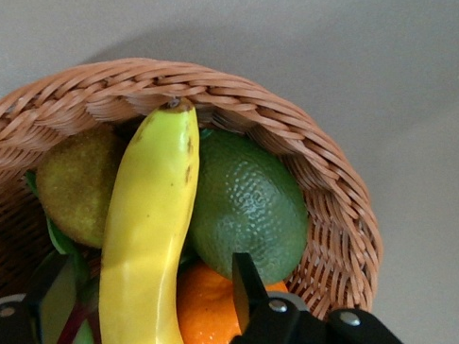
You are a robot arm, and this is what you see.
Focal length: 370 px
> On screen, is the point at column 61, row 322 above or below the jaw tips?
below
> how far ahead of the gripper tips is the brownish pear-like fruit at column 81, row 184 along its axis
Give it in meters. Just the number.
0.026
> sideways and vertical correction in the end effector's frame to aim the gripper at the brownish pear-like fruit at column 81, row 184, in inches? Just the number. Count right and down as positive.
-1.5, -1.2
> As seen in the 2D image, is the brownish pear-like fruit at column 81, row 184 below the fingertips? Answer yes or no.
no
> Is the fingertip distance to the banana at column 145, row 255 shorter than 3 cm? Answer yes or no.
yes
